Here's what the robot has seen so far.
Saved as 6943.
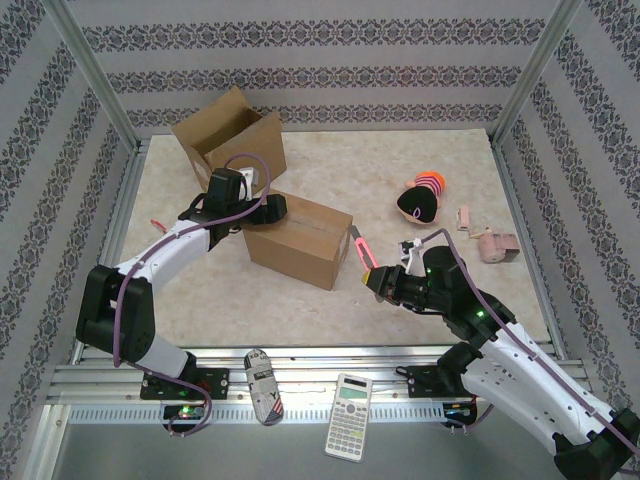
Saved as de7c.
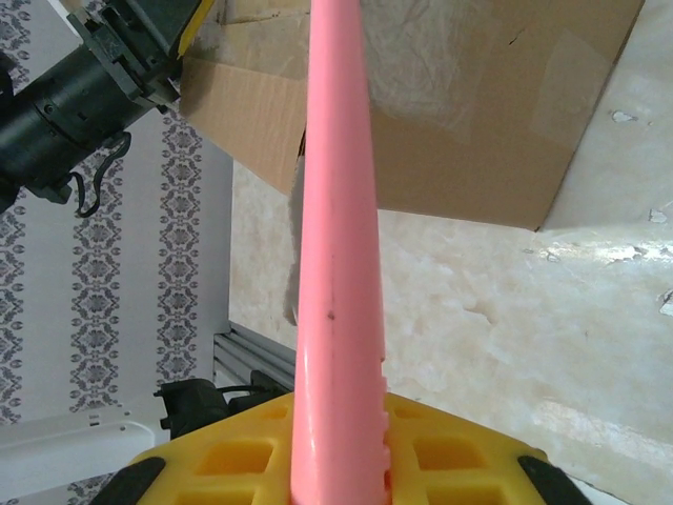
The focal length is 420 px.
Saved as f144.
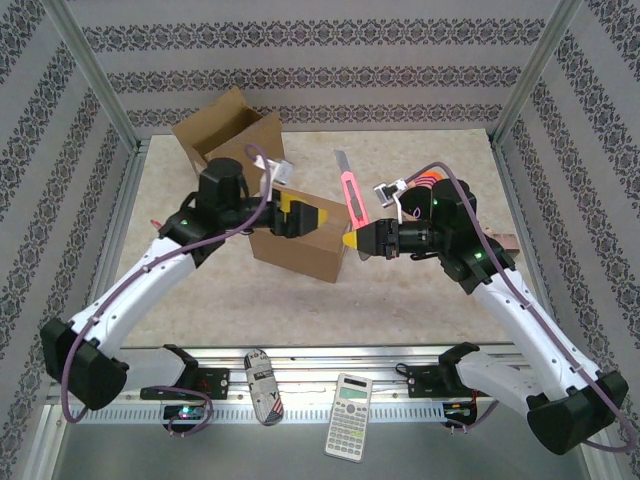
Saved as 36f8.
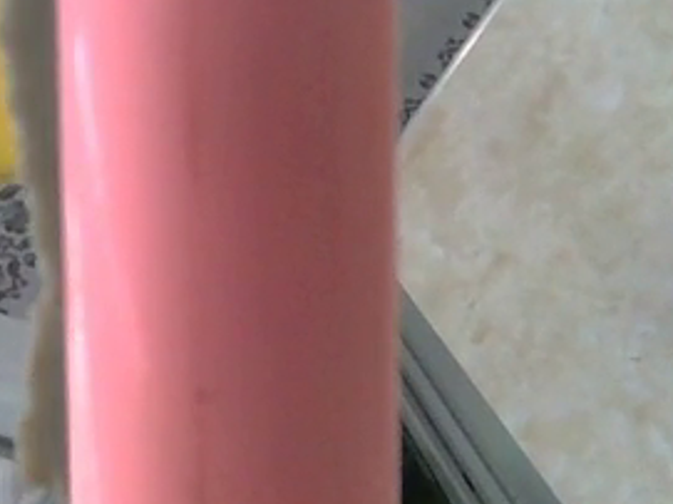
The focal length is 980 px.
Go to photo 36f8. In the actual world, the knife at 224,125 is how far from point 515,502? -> 19.5 inches
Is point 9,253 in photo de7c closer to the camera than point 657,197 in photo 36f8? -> No
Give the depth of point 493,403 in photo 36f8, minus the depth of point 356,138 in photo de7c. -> 19.3 inches
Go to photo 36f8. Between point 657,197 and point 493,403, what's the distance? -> 5.6 inches
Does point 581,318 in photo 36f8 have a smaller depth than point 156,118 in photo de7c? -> Yes
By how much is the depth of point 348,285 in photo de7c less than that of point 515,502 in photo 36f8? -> 18.0 inches
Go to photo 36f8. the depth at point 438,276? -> 25.6 inches
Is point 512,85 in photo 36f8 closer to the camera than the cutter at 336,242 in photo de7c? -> No
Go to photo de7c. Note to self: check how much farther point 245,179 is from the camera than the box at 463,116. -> 19.6 inches
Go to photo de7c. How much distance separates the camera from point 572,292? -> 9.0 inches
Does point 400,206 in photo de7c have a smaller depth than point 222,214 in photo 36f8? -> No
